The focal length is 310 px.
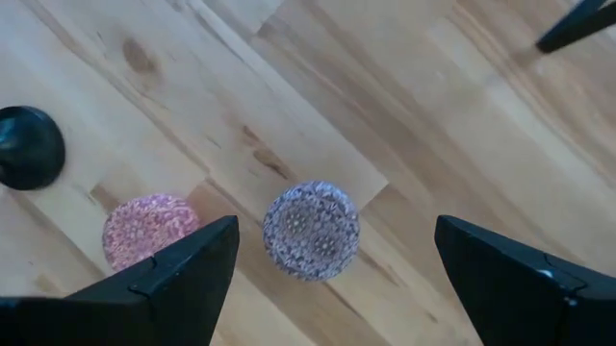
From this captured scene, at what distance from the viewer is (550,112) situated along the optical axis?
0.20 m

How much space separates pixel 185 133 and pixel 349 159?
0.415 ft

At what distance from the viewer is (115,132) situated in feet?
0.80

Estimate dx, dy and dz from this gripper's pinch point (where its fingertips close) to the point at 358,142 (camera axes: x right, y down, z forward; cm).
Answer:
(2.1, -4.1, 11.3)

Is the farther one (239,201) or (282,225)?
(239,201)

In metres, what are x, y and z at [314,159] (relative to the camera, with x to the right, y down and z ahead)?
(0.000, -0.011, 0.227)

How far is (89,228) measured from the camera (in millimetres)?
257

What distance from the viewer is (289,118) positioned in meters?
0.23

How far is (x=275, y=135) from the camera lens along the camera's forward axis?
0.23 m

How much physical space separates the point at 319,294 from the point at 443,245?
0.16 metres

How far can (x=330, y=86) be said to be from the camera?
220mm

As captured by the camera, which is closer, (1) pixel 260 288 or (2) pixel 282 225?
(2) pixel 282 225

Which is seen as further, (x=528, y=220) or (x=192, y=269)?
(x=528, y=220)

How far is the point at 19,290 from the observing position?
27.4cm

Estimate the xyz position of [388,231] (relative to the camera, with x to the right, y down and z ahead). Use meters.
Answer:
(0.054, 0.042, 0.227)

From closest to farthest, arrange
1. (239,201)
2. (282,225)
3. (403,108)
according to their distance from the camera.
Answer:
(282,225)
(403,108)
(239,201)

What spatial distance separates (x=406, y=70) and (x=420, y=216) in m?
0.10

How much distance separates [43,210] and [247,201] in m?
0.18

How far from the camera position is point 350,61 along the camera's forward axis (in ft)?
0.71

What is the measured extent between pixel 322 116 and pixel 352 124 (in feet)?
0.07

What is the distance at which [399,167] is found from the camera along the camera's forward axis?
22.1 cm

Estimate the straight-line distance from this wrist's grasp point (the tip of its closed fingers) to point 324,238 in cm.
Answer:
8.6

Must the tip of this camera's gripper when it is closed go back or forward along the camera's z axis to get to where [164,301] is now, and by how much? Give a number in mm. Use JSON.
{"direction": "back", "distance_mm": 47}

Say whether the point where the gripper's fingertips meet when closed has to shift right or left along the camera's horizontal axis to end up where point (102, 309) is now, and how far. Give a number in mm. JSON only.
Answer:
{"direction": "left", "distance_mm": 42}

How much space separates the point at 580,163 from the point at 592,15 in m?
0.09

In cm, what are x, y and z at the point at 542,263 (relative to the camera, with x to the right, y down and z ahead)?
(5.1, 2.0, 6.9)

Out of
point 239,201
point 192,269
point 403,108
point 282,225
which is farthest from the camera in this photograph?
point 239,201
